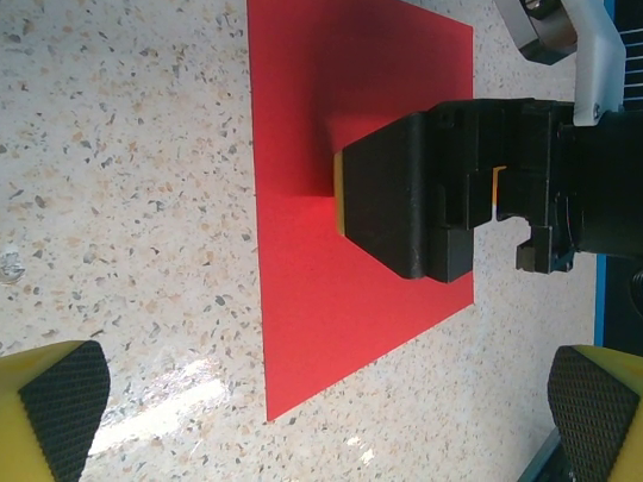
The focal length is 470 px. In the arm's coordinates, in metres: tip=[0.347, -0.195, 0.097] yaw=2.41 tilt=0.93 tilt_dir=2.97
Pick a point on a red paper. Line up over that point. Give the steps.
Red paper: at (348, 58)
Spot straight below the gripper: (129, 293)
Error right in the picture ≈ 0.109 m
Error up in the picture ≈ 0.096 m
Picture right, in the arm's axes = (cos(yaw), sin(yaw)) = (cos(2.41), sin(2.41)) = (-0.744, 0.668)
Picture up, in the arm's axes = (-sin(yaw), cos(yaw)) = (-0.668, -0.744)
Move = error right · picture right + error up · picture up = 0.109 · (-0.744, 0.668) + 0.096 · (-0.668, -0.744) = (-0.145, 0.001) m
Goal = tip + move = (0.347, -0.195) + (-0.145, 0.001) = (0.202, -0.194) m
Distance to move = √((-0.145)² + 0.001²) = 0.145 m
Lined up already (within 0.02 m)? 0.145 ≥ 0.02, so no
